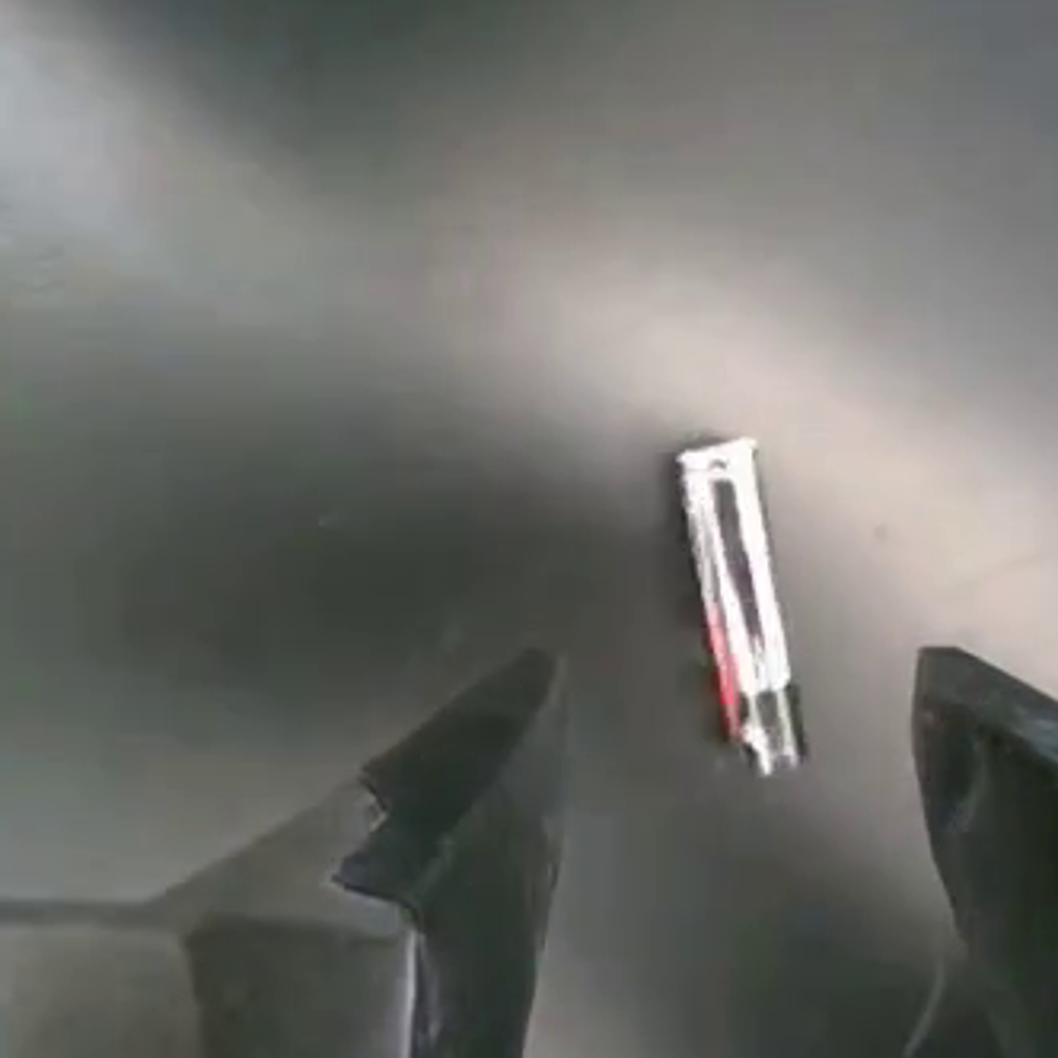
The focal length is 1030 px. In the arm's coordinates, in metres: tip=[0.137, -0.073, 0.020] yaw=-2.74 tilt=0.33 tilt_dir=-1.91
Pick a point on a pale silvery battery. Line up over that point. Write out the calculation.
Pale silvery battery: pixel (721, 466)
Going straight down, the gripper lands at: (665, 637)
Error right in the picture ≈ 0.008 m
Error up in the picture ≈ 0.023 m
Picture right, in the arm's axes = (cos(yaw), sin(yaw)) = (cos(-2.74), sin(-2.74)) = (-0.920, -0.391)
Picture up, in the arm's axes = (-sin(yaw), cos(yaw)) = (0.391, -0.920)
Move = error right × picture right + error up × picture up = 0.008 × (-0.920, -0.391) + 0.023 × (0.391, -0.920) = (0.002, -0.024) m
New position = tip + move = (0.137, -0.073) + (0.002, -0.024) = (0.139, -0.097) m
Distance to move = √(0.002² + (-0.024)²) = 0.024 m
Lined up before moving (within 0.02 m)? 0.024 ≥ 0.02, so no
